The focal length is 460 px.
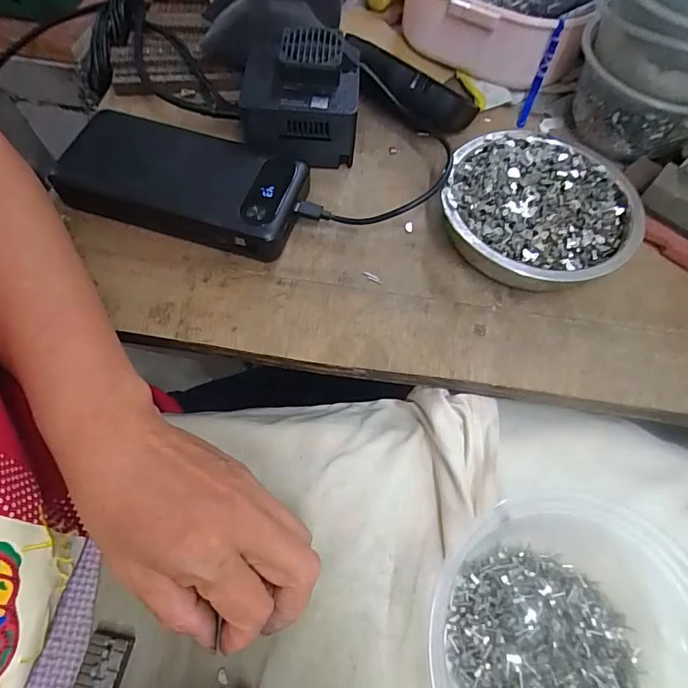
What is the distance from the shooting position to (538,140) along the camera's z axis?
1.049 ft

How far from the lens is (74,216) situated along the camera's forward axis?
0.30 metres

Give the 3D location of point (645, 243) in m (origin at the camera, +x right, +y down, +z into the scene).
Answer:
(0.198, -0.065, 0.311)

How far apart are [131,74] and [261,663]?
409 millimetres

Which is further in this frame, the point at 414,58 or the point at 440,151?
the point at 414,58

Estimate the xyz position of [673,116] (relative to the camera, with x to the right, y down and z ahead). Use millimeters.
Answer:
(209, -145, 304)

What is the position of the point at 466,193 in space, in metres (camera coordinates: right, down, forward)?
(0.078, -0.097, 0.302)

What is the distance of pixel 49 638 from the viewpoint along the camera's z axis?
0.22 metres

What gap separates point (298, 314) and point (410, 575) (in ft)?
0.52

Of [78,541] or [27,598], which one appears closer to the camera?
[27,598]

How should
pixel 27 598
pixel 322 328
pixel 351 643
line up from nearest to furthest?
pixel 27 598 → pixel 351 643 → pixel 322 328

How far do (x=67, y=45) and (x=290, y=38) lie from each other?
0.939ft

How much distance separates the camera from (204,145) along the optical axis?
307 millimetres

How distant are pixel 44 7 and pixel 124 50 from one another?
0.513 ft

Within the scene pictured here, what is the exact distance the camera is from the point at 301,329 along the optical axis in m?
0.27

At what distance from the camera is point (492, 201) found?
0.30 meters

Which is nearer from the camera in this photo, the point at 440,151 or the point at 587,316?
the point at 587,316

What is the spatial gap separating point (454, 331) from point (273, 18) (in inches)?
9.94

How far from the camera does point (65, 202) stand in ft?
0.99

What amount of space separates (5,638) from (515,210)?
0.34 meters

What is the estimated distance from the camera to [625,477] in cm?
28.0

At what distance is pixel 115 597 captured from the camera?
8.84 inches

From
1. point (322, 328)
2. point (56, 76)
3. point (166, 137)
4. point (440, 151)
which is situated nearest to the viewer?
point (322, 328)
